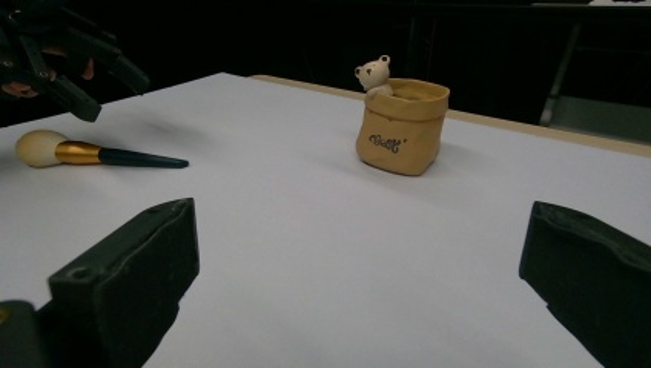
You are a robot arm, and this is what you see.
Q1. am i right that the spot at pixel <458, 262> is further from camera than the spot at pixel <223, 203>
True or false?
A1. False.

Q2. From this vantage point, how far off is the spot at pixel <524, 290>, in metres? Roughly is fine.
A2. 0.20 m.

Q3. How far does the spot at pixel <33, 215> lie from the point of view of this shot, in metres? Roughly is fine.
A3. 0.29 m.

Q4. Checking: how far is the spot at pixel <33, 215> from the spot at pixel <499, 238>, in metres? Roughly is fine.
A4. 0.39 m.

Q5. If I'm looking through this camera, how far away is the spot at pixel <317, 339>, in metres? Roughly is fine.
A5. 0.18 m.

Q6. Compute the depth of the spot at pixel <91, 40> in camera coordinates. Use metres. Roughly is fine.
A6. 0.34 m.

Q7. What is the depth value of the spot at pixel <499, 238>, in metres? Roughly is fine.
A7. 0.24 m.

